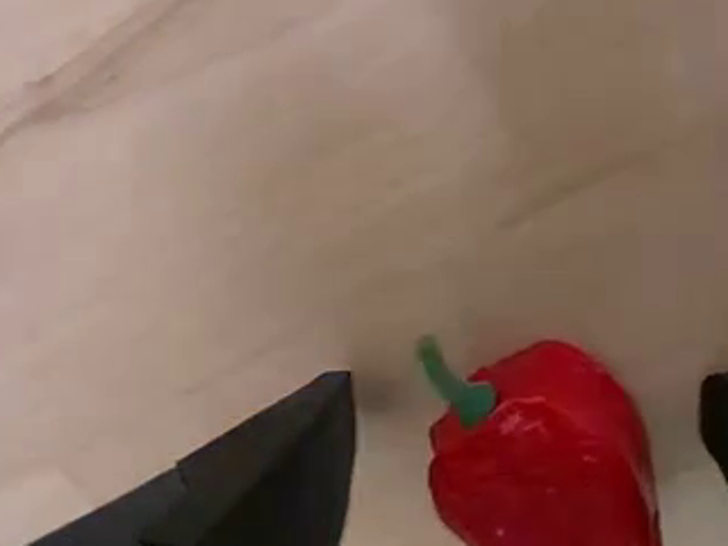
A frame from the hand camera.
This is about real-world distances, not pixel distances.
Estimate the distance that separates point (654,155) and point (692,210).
9 mm

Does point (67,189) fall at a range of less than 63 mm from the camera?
nope

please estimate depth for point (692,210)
88 mm

